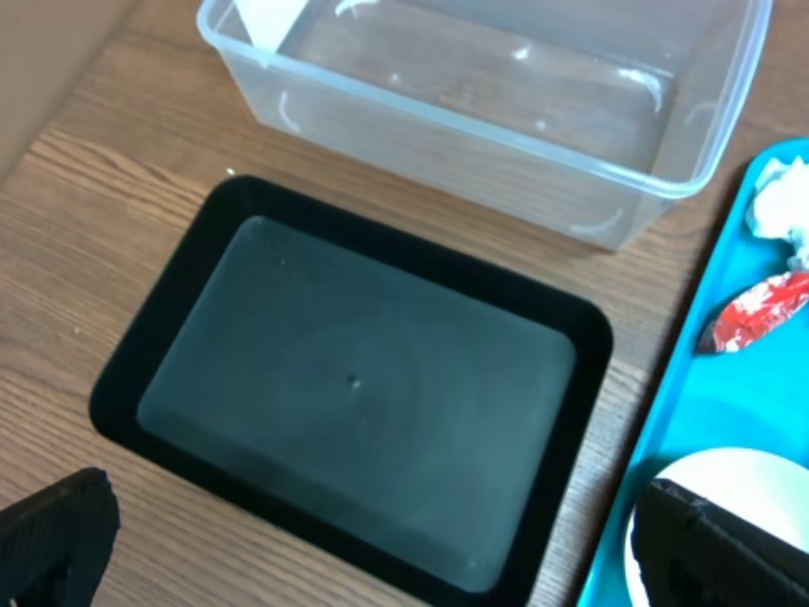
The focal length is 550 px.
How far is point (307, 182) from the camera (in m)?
0.41
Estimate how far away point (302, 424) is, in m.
0.35
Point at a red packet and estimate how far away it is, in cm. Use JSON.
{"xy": [766, 306], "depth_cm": 33.0}
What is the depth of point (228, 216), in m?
0.39
